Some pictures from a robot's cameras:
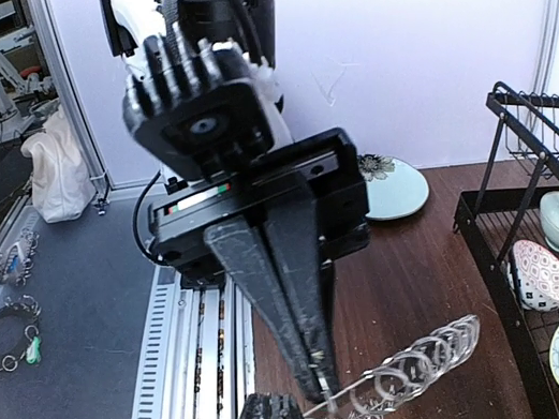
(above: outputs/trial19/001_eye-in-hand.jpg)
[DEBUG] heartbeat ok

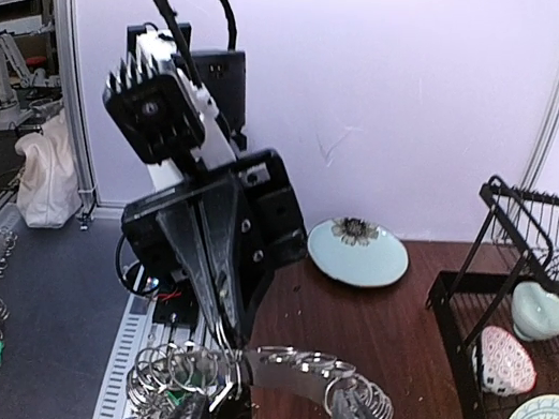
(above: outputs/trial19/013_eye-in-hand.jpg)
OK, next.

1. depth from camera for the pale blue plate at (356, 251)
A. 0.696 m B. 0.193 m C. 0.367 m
A
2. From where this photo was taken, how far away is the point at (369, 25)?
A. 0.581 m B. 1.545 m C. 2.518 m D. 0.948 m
A
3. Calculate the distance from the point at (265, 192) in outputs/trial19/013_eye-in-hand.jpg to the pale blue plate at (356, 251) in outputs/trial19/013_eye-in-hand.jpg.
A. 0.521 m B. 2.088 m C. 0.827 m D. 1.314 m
A
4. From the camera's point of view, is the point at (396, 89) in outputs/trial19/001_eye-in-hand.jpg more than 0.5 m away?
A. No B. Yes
B
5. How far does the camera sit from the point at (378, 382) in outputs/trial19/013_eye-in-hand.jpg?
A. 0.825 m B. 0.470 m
B
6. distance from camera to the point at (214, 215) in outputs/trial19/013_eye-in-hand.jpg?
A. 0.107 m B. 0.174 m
B
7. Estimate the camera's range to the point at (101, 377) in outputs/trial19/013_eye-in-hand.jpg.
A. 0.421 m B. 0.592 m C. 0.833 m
A
